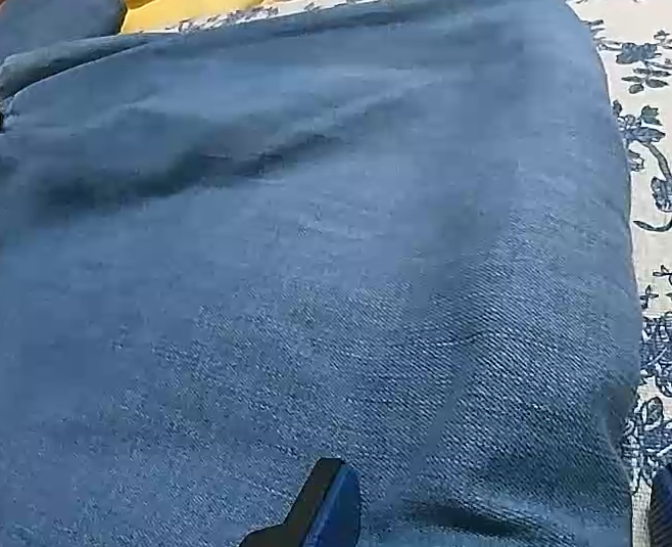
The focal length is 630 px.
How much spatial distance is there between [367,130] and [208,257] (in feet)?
0.16

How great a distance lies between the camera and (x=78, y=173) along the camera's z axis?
7.46 inches

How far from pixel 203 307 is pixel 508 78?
0.299 feet

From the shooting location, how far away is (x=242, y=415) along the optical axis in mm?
127

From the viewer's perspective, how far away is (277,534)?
87 millimetres

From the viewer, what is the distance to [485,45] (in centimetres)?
16.0

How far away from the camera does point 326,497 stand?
94 millimetres

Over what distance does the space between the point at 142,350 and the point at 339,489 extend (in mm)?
71

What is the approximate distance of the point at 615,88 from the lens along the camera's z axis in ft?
0.65

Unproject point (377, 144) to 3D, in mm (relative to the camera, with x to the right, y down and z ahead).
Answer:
(9, -31, 153)

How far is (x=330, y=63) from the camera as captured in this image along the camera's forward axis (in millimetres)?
181

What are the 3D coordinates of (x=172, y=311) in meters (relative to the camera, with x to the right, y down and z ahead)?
(-0.040, 0.008, 0.151)

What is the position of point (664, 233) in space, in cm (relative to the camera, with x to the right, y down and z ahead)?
(8.0, -1.1, 14.3)

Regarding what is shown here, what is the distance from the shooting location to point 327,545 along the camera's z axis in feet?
0.29

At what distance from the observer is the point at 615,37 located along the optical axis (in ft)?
0.74

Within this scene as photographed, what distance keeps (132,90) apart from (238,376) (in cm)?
12.3

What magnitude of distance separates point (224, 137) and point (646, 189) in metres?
0.12

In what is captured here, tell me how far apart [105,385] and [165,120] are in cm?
8.3
